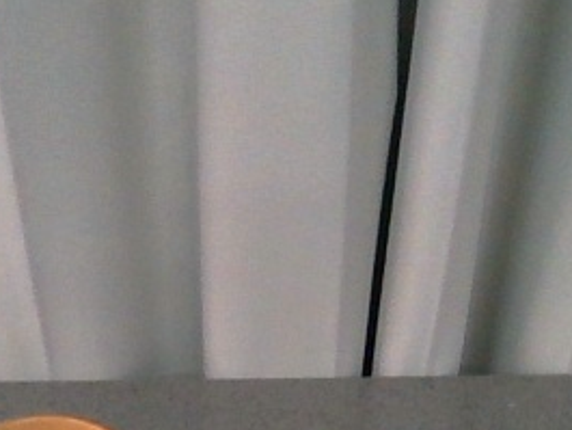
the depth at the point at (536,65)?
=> about 59.5 centimeters
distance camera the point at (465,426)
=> about 59.1 centimeters
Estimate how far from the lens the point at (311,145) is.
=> about 57.0 centimeters
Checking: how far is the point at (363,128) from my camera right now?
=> about 57.1 centimeters
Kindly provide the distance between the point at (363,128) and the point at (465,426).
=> about 21.2 centimeters
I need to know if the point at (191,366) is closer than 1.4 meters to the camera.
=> yes
